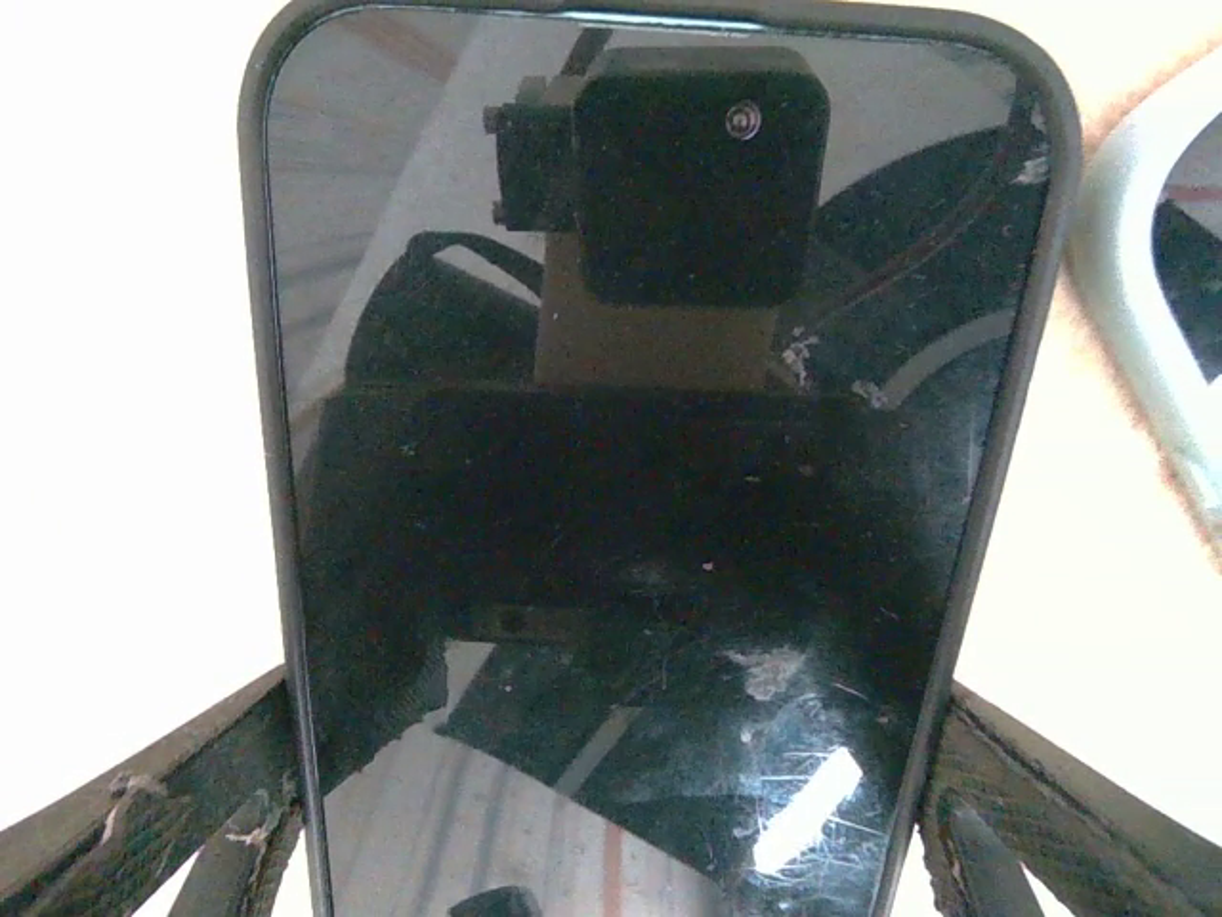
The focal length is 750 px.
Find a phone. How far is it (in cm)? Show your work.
Position in the image: (652, 304)
Edges: (267, 459), (1006, 456)
Size in the image = sqrt((1006 - 267)**2 + (459 - 456)**2) = 739 px
True size ~ 7.3 cm
Depth = focal length * true size / size in the image = 750 * 7.3 / 739 = 7.4 cm
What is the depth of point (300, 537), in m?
0.078
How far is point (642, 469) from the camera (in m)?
0.075
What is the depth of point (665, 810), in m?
0.088
